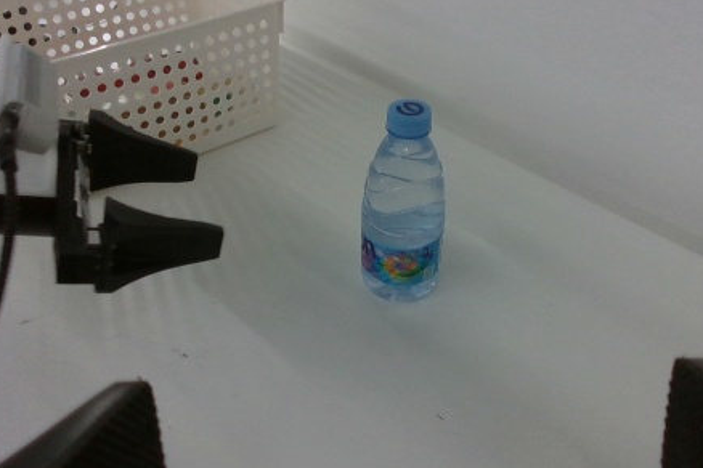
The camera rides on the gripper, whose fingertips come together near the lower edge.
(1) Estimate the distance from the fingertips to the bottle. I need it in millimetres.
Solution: About 408 mm.
